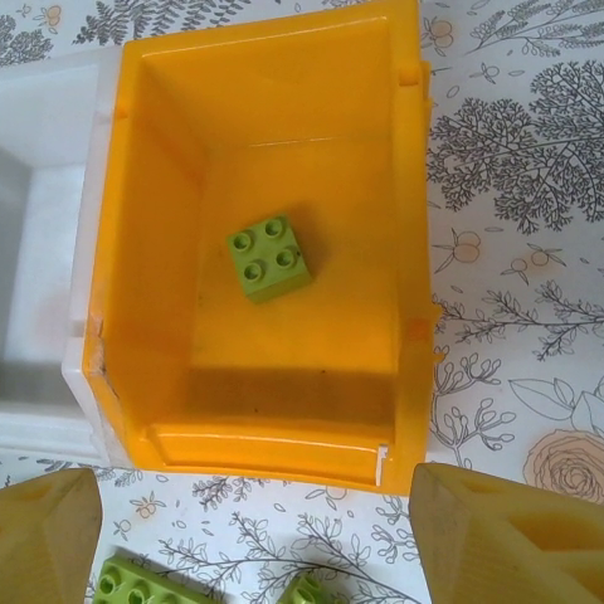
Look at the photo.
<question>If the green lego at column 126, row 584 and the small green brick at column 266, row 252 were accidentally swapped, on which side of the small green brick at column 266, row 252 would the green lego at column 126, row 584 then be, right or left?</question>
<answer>Right</answer>
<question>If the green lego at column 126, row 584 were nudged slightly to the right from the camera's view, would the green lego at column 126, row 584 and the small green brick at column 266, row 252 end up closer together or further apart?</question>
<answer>Closer together</answer>
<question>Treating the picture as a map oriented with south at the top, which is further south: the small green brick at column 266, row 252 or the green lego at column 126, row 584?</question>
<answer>The small green brick</answer>
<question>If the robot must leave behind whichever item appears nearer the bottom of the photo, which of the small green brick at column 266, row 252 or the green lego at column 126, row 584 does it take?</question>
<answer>The small green brick</answer>
